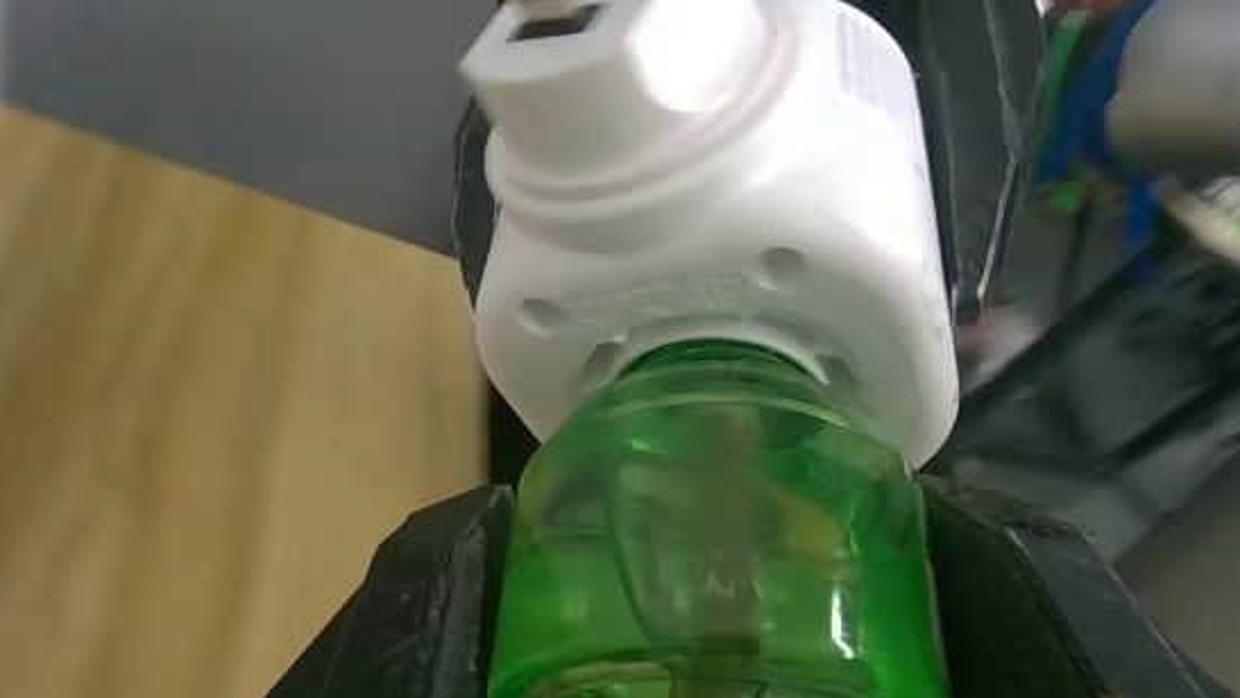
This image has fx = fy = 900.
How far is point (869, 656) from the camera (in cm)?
7.0
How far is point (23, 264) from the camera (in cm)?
40.1
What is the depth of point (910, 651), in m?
0.07
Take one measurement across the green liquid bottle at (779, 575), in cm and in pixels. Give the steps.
Actual size ≈ 3.8 cm
Edge pixels: (508, 551), (934, 590)
Size in the image = sqrt((934 - 508)^2 + (590 - 551)^2) = 428 px
